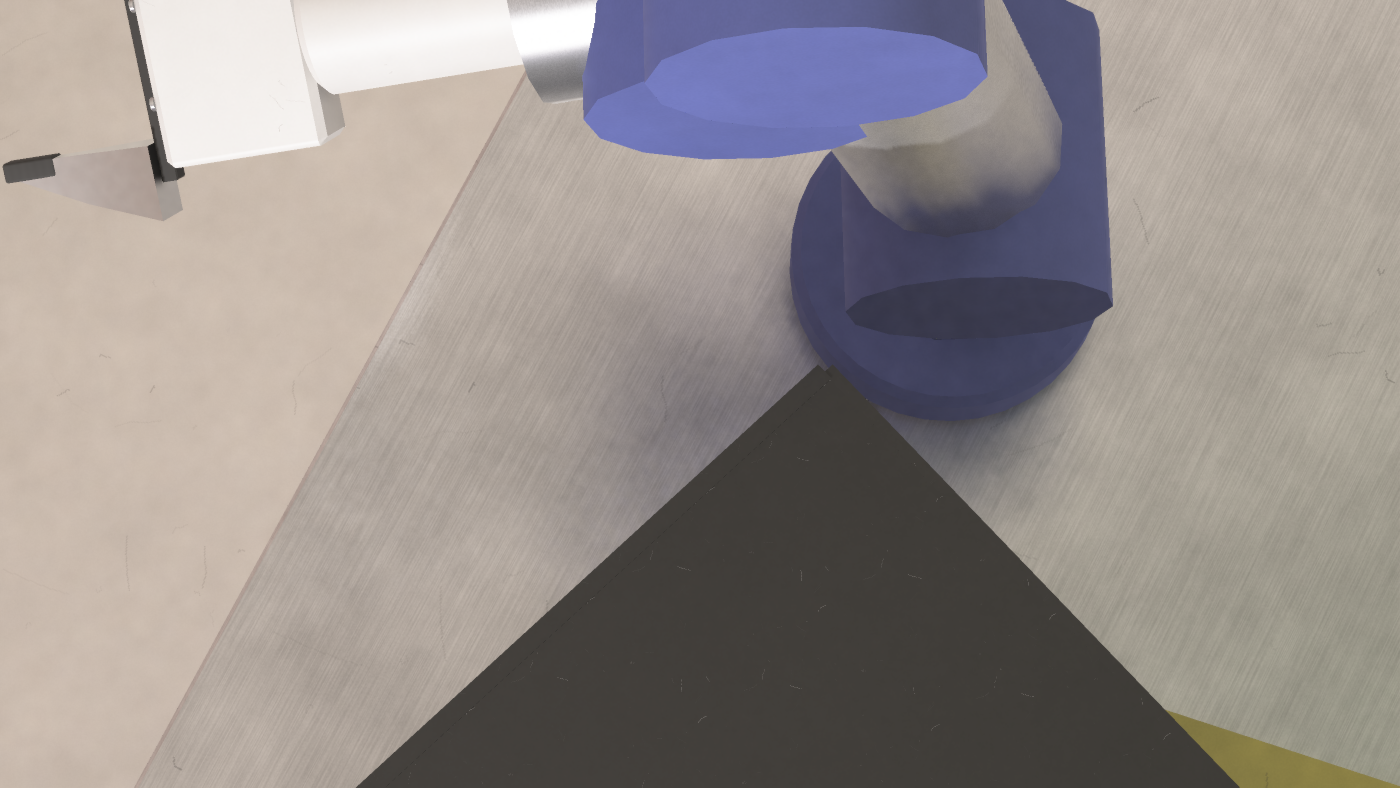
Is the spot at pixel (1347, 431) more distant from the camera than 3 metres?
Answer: nope
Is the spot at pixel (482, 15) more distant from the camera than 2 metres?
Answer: nope
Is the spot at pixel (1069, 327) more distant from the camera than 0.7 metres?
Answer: yep
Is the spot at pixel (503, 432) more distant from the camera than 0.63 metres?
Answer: yep
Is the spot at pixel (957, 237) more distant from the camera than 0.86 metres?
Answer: yep
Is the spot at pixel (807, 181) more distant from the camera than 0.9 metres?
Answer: yep
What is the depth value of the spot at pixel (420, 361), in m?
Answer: Roughly 1.51 metres from the viewpoint.
